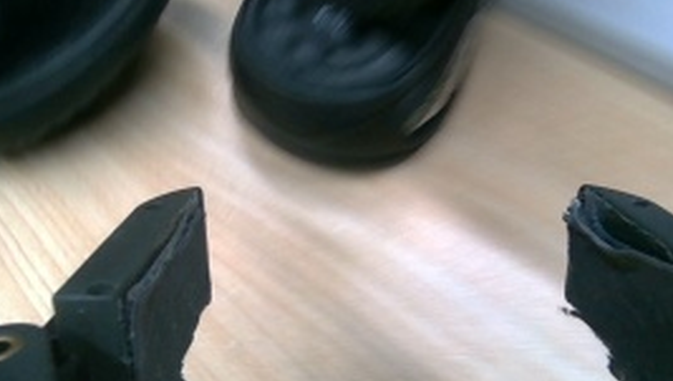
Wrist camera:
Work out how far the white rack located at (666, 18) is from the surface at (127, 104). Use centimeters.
That's roughly 18.4 cm.

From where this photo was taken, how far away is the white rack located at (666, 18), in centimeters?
Estimated at 18.3 cm.

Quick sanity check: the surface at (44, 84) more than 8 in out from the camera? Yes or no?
No

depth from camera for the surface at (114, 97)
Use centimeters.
That's 18.4 cm.

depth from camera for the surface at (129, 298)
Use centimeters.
Maybe 6.7 cm.

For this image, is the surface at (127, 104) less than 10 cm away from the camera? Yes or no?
No

